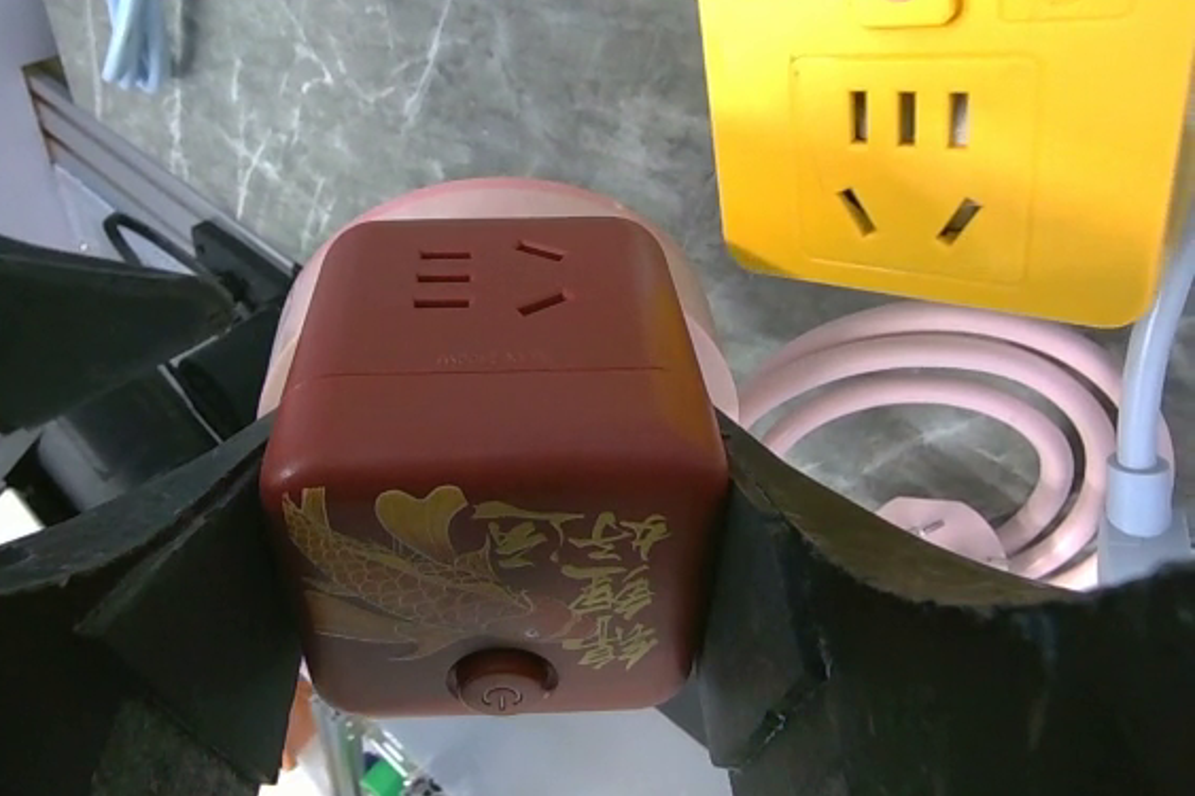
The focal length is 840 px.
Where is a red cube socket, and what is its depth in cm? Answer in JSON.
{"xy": [495, 476], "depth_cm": 9.4}
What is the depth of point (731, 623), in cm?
10.3
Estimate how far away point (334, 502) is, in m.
0.095
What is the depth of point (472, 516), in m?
0.097
